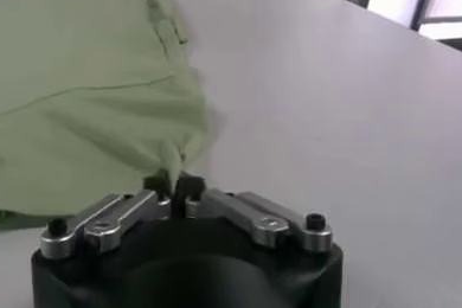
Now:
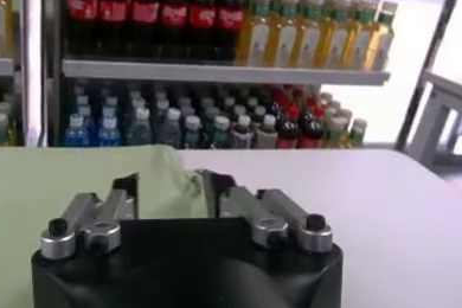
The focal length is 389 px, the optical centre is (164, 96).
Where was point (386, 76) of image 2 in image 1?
out of view
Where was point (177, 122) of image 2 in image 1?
hidden
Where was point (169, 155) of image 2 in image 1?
out of view
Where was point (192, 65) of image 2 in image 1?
out of view
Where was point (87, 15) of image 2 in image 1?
out of view
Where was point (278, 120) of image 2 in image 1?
hidden
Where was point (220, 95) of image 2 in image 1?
out of view
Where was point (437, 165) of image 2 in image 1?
hidden
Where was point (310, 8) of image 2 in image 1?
out of view
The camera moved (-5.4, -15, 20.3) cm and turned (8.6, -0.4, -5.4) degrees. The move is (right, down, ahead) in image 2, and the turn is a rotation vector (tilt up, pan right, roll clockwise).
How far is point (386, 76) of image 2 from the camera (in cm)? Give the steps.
Match in image 1: out of view, so can't triangulate
Depth ≈ 107.6 cm
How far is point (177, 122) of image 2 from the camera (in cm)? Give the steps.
Match in image 1: hidden, so can't triangulate
Depth ≈ 100.6 cm
